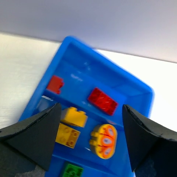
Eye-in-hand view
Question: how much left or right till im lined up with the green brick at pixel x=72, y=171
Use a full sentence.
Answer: With respect to the gripper tips, the lateral displacement of the green brick at pixel x=72, y=171 is 3.7 centimetres to the left.

